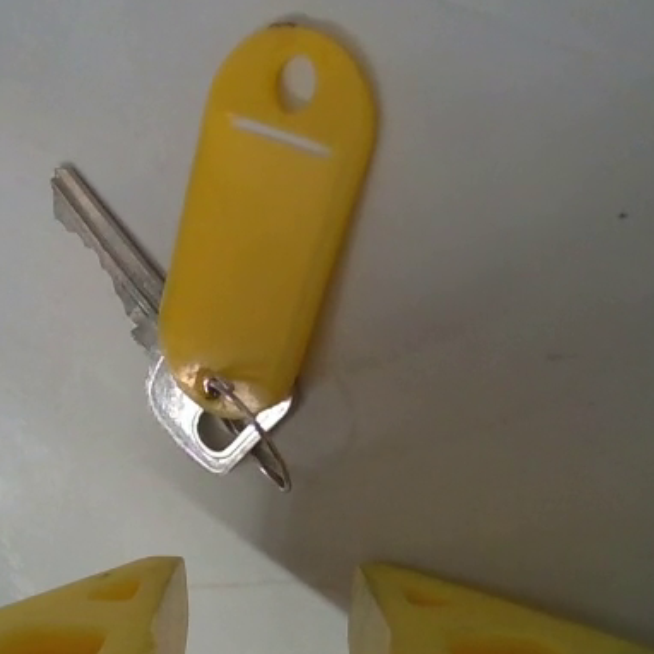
The yellow plastic tag @ x=279, y=168 measures 0.8 in across.
The longest measurement of the yellow plastic tag @ x=279, y=168 is around 1.8 in.
Judging by eye, the yellow plastic tag @ x=279, y=168 is 2.9 in from the camera.
